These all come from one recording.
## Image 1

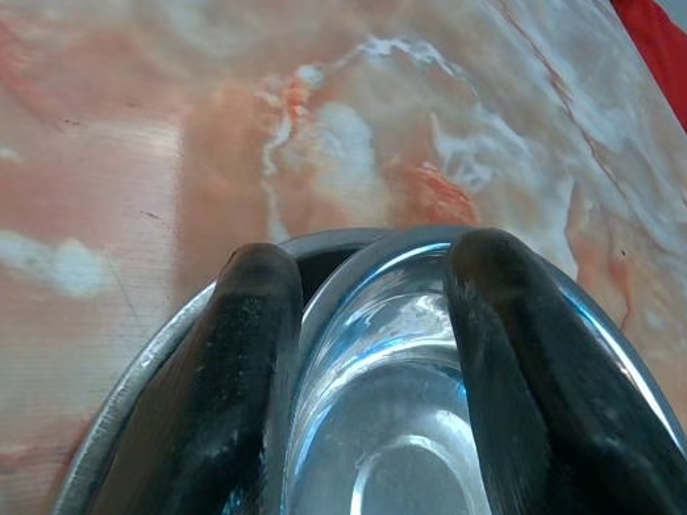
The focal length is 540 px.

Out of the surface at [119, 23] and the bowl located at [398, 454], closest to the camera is the bowl located at [398, 454].
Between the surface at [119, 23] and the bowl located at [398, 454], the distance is 179 mm.
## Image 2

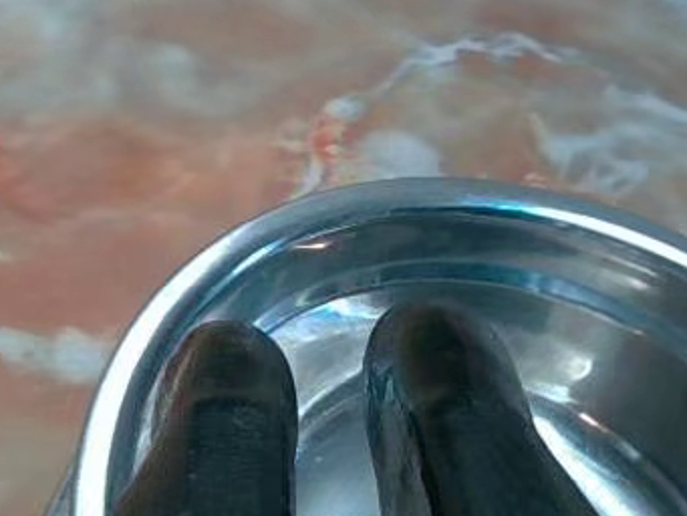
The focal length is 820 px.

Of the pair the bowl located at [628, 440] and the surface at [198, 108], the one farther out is the surface at [198, 108].
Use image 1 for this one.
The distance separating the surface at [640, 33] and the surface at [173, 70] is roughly 925 mm.
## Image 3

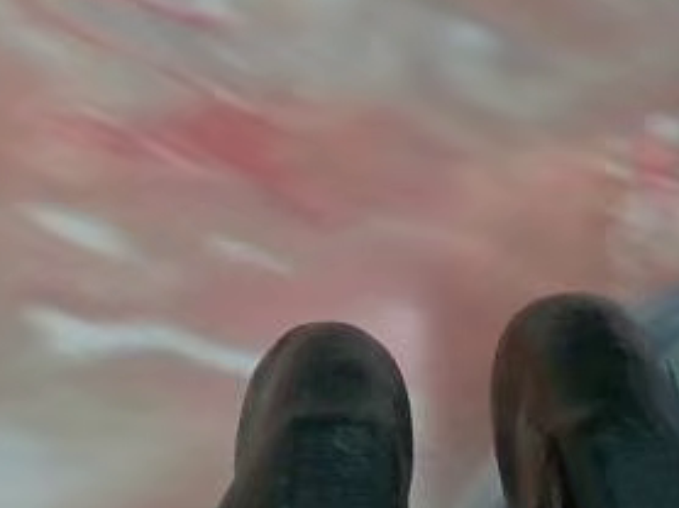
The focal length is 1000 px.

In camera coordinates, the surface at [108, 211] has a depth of 219 mm.
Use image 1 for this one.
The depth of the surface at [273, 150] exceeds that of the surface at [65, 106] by 38 mm.
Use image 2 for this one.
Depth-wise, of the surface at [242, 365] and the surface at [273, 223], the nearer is the surface at [242, 365].
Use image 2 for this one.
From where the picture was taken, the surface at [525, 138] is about 295 mm away.
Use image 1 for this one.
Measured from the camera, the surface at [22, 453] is 120 mm away.
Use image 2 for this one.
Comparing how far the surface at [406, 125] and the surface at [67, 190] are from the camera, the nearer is the surface at [67, 190].
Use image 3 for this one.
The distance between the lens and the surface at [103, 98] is 246 mm.
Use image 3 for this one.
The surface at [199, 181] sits 231 mm from the camera.
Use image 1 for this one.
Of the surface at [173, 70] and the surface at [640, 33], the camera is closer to the surface at [173, 70].
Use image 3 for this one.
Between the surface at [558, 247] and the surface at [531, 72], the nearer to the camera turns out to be the surface at [558, 247].
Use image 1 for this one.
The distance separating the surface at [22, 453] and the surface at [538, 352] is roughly 115 mm.
